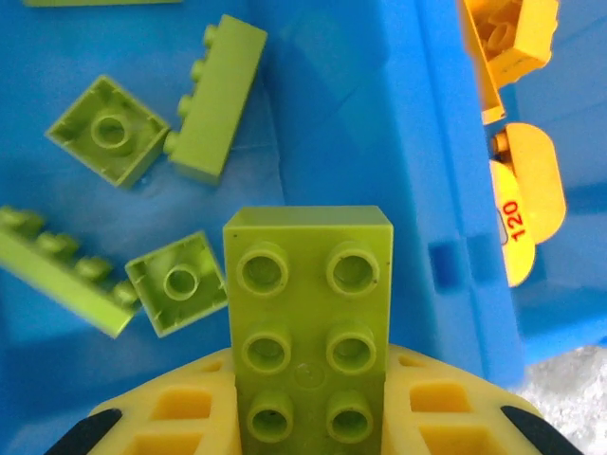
[request] What is the Euclidean distance between point <42, 221> and the lime green brick at <308, 304>? [millimetres] A rough figure will do.
[reply] 135
[request] If I drew a straight line from point <177, 123> to the divider at <446, 190>, how long would it be? [millimetres] A rough figure will do.
[reply] 130
[request] Guess how far the divider at <446, 190> is from the lens. [millimetres] A rough figure will do.
[reply] 87
